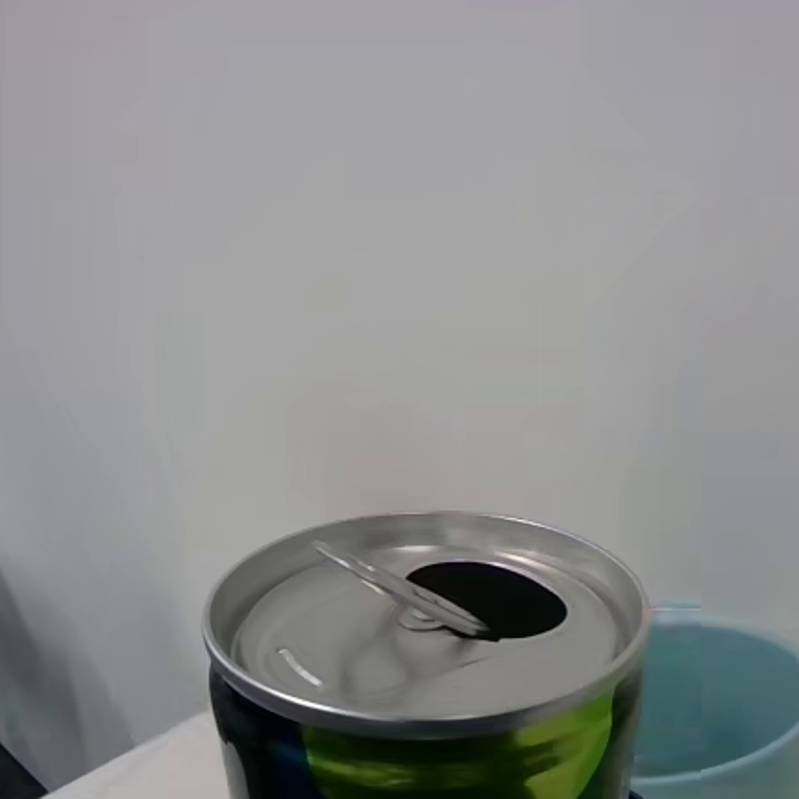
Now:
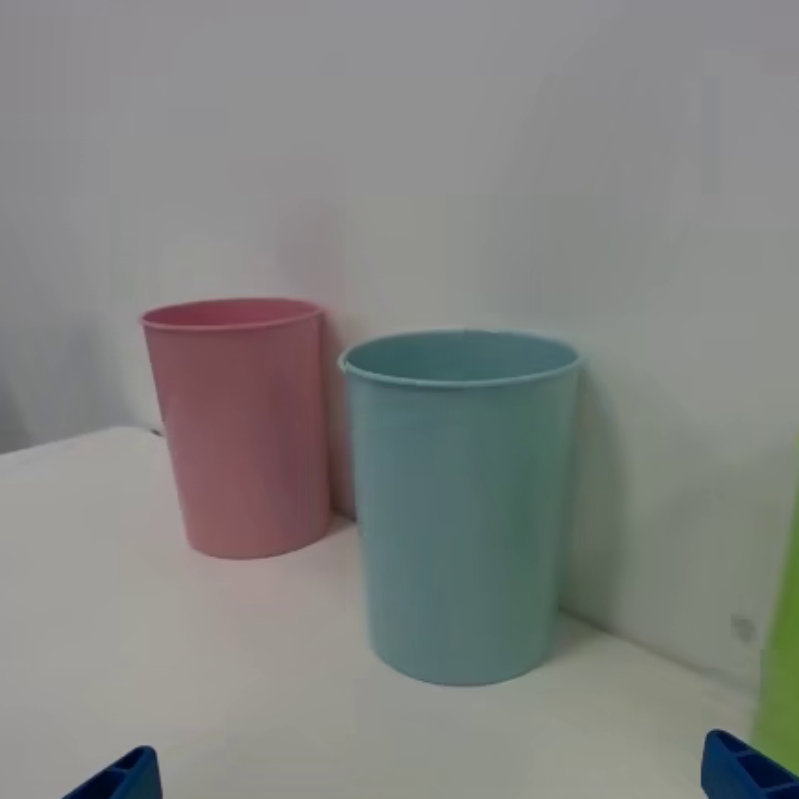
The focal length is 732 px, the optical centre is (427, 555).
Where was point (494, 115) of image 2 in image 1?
[614, 393]
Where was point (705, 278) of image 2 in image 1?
out of view
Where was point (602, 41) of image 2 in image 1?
[750, 305]
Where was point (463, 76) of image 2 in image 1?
[565, 356]
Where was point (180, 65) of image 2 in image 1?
[233, 371]
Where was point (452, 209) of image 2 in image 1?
[574, 496]
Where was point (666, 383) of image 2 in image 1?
out of view
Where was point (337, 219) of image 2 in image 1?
[429, 509]
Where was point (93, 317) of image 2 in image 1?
[170, 605]
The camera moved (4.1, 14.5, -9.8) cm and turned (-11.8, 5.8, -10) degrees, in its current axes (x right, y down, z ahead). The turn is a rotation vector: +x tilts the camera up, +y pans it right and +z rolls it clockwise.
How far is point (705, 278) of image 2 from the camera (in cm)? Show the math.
Match in image 1: out of view, so can't triangulate
Depth ~ 44.0 cm
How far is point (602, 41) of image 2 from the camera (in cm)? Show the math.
Match in image 1: (750, 305)
Lens distortion: too large to triangulate
Depth ~ 43.5 cm
